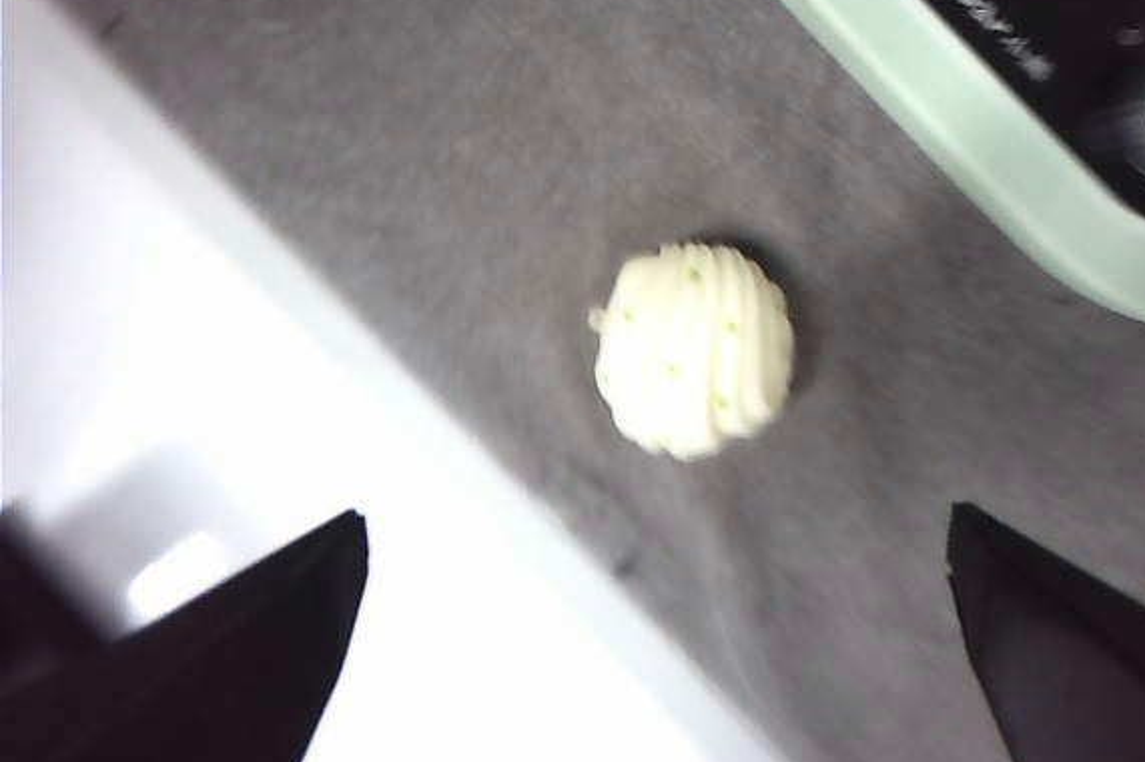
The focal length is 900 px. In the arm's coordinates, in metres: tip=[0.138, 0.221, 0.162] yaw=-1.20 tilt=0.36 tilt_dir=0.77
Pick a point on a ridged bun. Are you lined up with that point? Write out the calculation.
Ridged bun: at (692, 347)
Spot straight below the gripper: (721, 416)
Offset right in the picture: about -0.008 m
Offset up in the picture: about 0.018 m
Picture right, in the arm's axes = (cos(yaw), sin(yaw)) = (cos(-1.20), sin(-1.20)) = (0.362, -0.932)
Picture up, in the arm's axes = (-sin(yaw), cos(yaw)) = (0.932, 0.362)
Move = offset right * picture right + offset up * picture up = -0.008 * (0.362, -0.932) + 0.018 * (0.932, 0.362) = (0.014, 0.014) m
Target = tip + move = (0.138, 0.221) + (0.014, 0.014) = (0.152, 0.235) m
Length of the move = sqrt(0.014^2 + 0.014^2) = 0.01980 m
Lined up (within 0.02 m)? 0.01980 < 0.02, so yes
